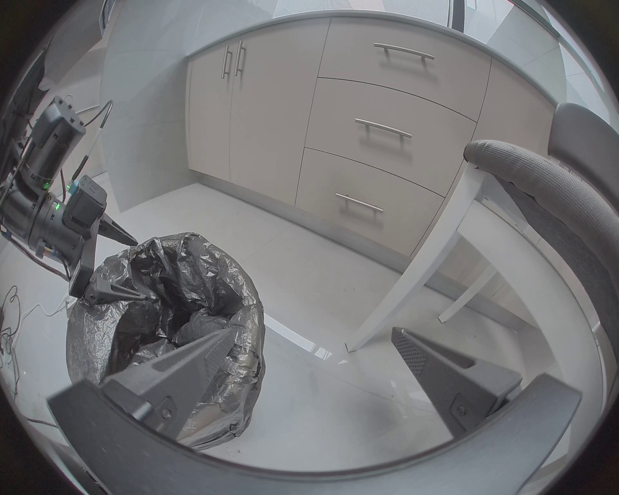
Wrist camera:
### Give me the direct distance from point (327, 159) to point (417, 223). Measure in m.
about 0.344m

### Camera distance of point (383, 185) (m)?
about 0.449m

### What's the spatial distance between point (270, 398) and point (281, 225) (m)?
about 0.617m

